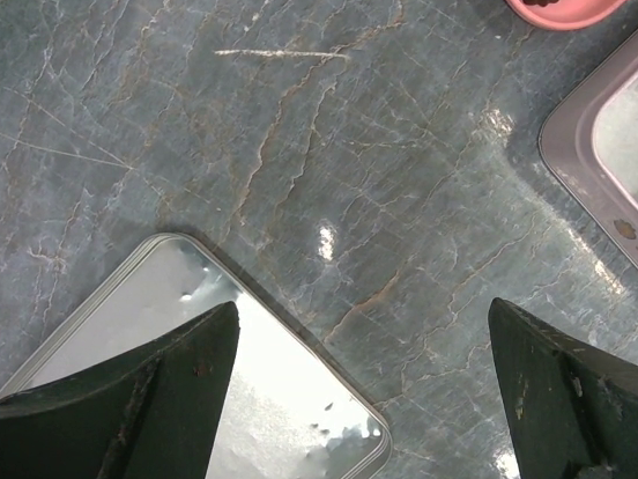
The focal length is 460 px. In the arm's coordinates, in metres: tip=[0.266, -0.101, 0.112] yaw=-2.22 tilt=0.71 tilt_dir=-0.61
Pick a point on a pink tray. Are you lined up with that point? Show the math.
Pink tray: pixel (586, 4)
Going straight down, the gripper lands at: (371, 258)
Gap right in the image ≈ 0.105 m
Gap up in the image ≈ 0.128 m
Image right, in the arm's axes = (cos(yaw), sin(yaw)) = (cos(-2.22), sin(-2.22)) = (-0.605, -0.797)
Image up, in the arm's axes = (-sin(yaw), cos(yaw)) = (0.797, -0.605)
Move = gap right · image right + gap up · image up = 0.105 · (-0.605, -0.797) + 0.128 · (0.797, -0.605) = (0.038, -0.161) m
Goal = tip + move = (0.266, -0.101) + (0.038, -0.161) = (0.304, -0.262) m
Distance to move = √(0.038² + (-0.161)²) = 0.165 m
Lined up (within 0.02 m)? 0.165 ≥ 0.02, so no
